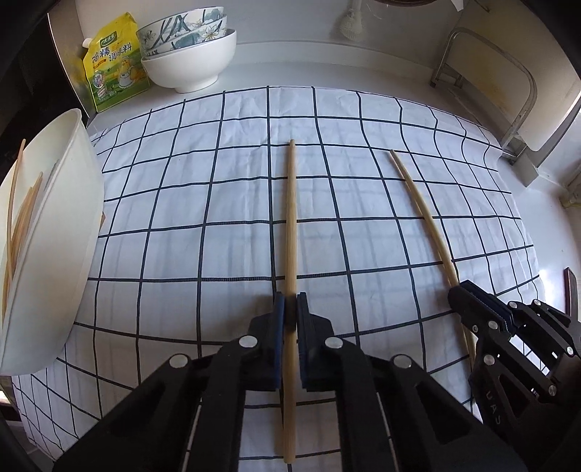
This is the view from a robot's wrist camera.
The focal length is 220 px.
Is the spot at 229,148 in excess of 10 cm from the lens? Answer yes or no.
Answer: Yes.
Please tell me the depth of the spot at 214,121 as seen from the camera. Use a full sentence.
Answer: The estimated depth of the spot at 214,121 from the camera is 18.8 cm.
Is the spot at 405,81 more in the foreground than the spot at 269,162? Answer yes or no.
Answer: No.
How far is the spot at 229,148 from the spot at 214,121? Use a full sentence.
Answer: Measured point to point, the spot at 229,148 and the spot at 214,121 are 4.4 cm apart.
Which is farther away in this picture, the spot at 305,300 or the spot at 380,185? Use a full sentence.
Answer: Of the pair the spot at 305,300 and the spot at 380,185, the one farther out is the spot at 380,185.
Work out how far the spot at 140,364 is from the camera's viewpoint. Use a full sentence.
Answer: The z-distance from the camera to the spot at 140,364 is 10.4 cm.
